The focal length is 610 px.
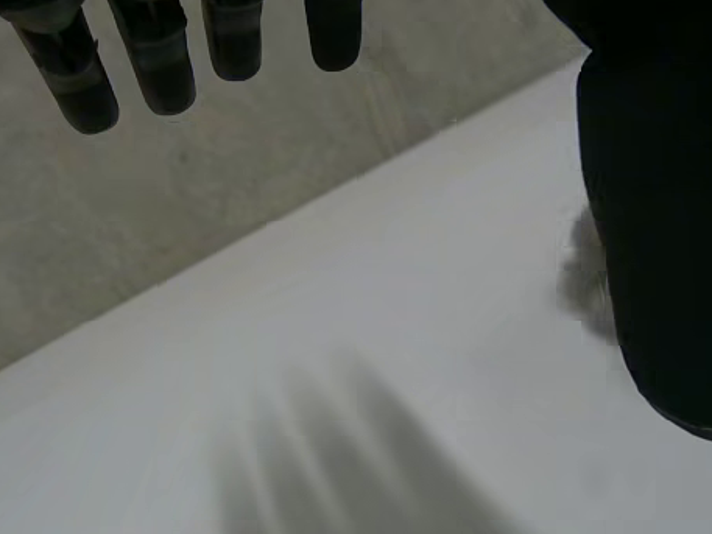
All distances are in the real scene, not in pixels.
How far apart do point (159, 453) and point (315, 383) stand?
0.312ft

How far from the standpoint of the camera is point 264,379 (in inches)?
14.09

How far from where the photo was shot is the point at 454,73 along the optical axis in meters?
0.703

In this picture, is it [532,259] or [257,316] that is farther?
[257,316]

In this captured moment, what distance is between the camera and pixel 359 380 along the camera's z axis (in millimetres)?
311

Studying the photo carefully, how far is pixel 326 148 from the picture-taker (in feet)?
2.222

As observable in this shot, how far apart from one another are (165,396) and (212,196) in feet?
0.995

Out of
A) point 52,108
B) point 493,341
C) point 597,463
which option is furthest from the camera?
point 52,108

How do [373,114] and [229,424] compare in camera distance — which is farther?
[373,114]

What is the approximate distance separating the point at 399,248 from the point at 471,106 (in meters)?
0.337

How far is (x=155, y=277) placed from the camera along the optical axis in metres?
0.650

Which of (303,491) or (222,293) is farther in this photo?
(222,293)

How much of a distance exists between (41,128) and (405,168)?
13.89 inches

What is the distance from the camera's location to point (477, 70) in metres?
0.711

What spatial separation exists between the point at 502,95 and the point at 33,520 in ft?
2.068

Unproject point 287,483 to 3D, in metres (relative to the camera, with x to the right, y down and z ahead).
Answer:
(-0.030, 0.095, 0.262)

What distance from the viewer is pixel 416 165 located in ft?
2.055

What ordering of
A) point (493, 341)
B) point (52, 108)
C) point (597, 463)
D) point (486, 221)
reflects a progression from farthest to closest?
point (52, 108) > point (486, 221) > point (493, 341) > point (597, 463)

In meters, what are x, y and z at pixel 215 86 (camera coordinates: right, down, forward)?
(-0.141, -0.181, 0.624)

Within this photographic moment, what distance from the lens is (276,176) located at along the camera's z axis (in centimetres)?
66.7

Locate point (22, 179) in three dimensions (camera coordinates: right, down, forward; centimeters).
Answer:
(-31.9, -8.3, 58.9)

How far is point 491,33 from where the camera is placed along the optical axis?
705 millimetres

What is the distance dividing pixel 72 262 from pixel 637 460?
575mm
